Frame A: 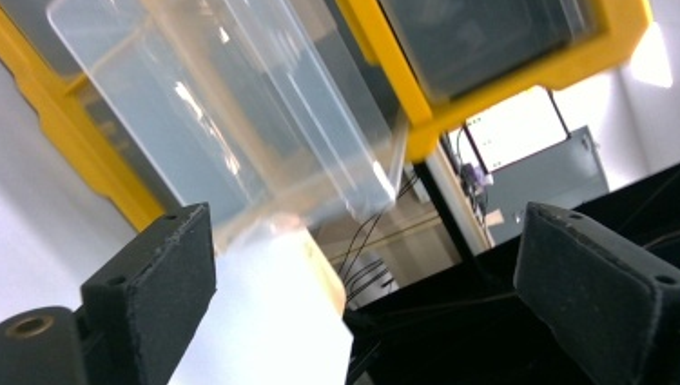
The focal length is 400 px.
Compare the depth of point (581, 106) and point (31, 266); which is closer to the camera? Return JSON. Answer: {"result": "point (31, 266)"}
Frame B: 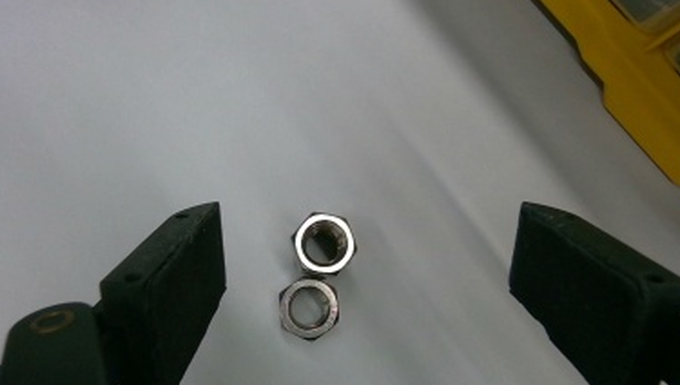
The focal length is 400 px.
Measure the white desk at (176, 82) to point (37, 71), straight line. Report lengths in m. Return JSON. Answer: {"result_m": 0.055}
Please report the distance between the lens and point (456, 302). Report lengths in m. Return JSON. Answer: {"result_m": 0.158}
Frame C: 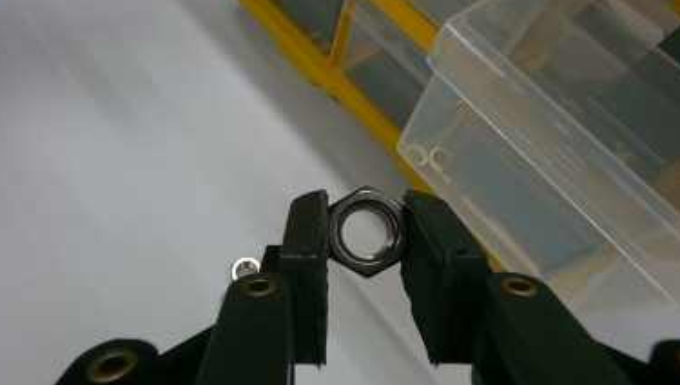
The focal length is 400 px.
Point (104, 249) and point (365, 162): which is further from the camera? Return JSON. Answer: {"result": "point (365, 162)"}
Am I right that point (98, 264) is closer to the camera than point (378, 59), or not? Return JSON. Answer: {"result": true}
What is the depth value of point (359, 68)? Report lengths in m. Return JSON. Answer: {"result_m": 0.332}
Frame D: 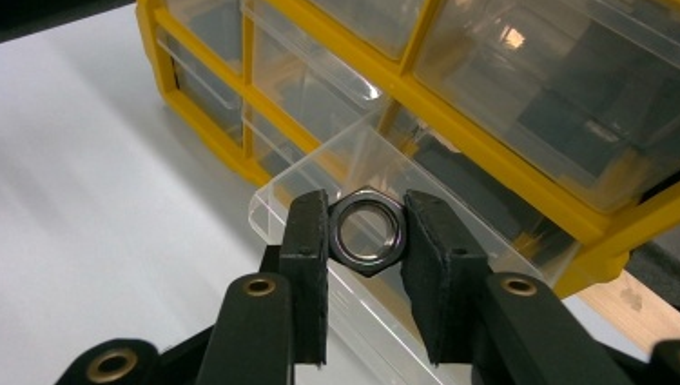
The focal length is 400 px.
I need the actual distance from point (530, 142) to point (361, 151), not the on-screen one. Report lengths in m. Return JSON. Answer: {"result_m": 0.082}
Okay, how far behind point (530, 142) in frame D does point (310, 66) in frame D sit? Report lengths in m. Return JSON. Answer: {"result_m": 0.056}
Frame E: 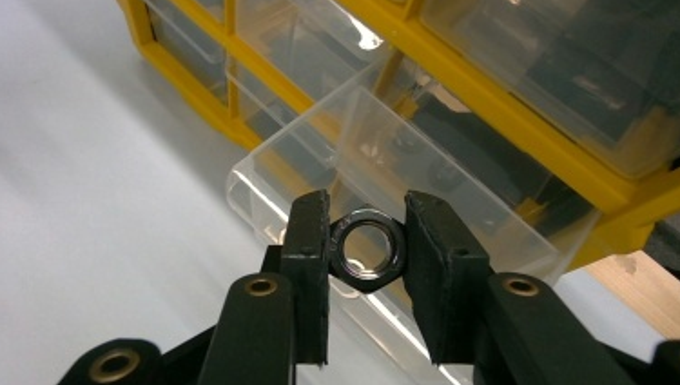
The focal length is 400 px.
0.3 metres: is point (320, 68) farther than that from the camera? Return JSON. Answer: {"result": false}
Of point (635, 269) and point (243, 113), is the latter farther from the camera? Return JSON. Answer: {"result": false}
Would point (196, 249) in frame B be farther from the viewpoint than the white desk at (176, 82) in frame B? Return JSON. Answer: {"result": false}
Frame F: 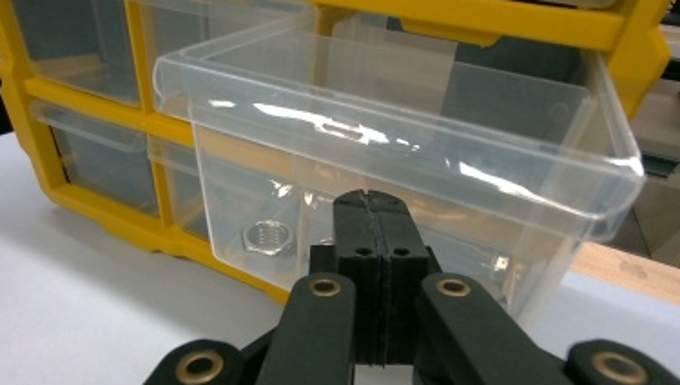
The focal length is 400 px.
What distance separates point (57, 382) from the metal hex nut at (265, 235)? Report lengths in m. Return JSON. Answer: {"result_m": 0.186}
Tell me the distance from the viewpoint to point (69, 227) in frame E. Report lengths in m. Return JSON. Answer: {"result_m": 0.310}
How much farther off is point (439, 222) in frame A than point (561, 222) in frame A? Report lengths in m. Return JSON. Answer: {"result_m": 1.439}
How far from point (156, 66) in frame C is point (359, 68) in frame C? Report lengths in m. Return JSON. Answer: {"result_m": 0.178}
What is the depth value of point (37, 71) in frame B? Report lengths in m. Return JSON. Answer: {"result_m": 0.158}
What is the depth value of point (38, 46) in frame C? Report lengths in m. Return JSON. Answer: {"result_m": 0.328}
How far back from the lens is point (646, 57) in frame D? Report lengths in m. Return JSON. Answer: {"result_m": 0.137}
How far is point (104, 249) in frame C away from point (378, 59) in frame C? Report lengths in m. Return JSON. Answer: {"result_m": 0.243}
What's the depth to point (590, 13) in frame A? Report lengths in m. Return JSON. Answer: {"result_m": 0.182}
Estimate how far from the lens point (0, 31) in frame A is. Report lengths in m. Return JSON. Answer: {"result_m": 0.223}
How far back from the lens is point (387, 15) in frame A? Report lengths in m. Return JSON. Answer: {"result_m": 0.202}
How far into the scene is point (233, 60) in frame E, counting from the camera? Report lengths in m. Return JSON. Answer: {"result_m": 0.290}
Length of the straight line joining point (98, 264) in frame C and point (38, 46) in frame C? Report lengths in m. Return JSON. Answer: {"result_m": 0.208}
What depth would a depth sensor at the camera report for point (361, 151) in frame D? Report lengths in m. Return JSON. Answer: {"result_m": 0.214}
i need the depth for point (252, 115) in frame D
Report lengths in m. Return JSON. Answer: {"result_m": 0.321}
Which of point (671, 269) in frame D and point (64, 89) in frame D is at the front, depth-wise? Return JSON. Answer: {"result": "point (64, 89) in frame D"}
